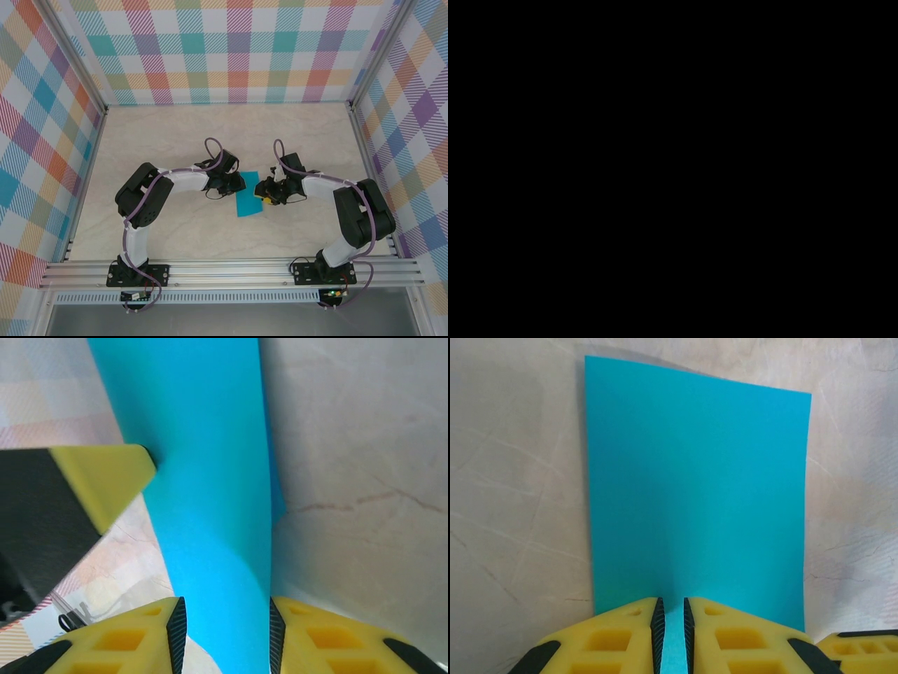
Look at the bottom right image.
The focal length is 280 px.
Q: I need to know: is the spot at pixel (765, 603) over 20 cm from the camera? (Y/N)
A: N
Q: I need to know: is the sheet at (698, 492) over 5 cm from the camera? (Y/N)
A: Y
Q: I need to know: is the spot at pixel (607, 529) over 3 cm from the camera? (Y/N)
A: Y
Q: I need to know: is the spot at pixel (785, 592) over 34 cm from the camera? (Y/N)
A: N
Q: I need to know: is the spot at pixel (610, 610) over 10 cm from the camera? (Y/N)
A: N
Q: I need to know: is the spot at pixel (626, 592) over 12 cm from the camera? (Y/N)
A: N
